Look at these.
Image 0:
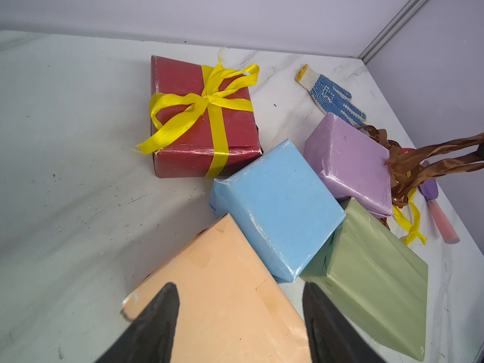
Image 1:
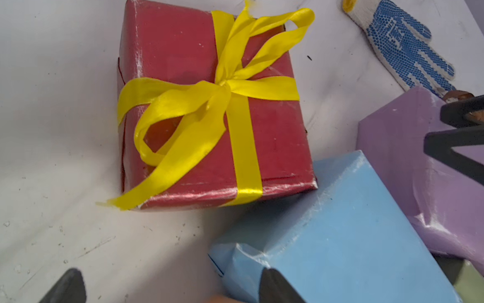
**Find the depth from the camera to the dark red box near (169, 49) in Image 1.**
I'd estimate 18.2 centimeters.

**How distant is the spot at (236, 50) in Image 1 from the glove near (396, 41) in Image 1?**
About 33.7 centimeters apart.

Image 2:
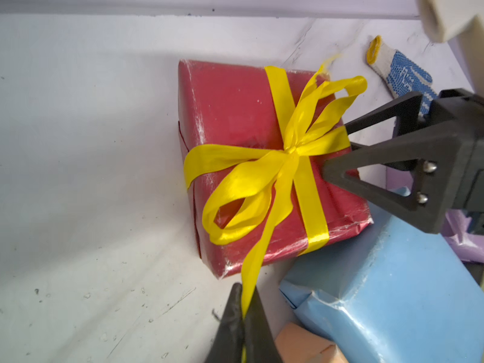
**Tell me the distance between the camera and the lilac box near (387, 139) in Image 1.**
33.2 centimeters from the camera.

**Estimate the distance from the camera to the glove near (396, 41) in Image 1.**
I'd say 44.8 centimeters.

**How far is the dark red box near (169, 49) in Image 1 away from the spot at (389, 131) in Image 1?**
Around 25.5 centimeters.

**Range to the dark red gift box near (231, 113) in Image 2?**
The depth is 14.0 centimeters.

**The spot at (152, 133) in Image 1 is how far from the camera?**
It's about 16.3 centimeters away.

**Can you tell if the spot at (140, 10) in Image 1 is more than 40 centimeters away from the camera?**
No

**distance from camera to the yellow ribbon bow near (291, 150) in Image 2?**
14.0 centimeters or so.

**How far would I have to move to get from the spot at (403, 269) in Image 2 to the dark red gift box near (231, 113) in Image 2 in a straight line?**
~17.0 centimeters

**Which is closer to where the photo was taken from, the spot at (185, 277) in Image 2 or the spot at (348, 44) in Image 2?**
Closer: the spot at (185, 277) in Image 2

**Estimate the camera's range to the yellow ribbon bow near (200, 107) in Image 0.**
About 24.7 centimeters from the camera.

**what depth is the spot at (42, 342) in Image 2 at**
Roughly 14.0 centimeters.

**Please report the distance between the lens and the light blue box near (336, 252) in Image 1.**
It's roughly 21.3 centimeters from the lens.

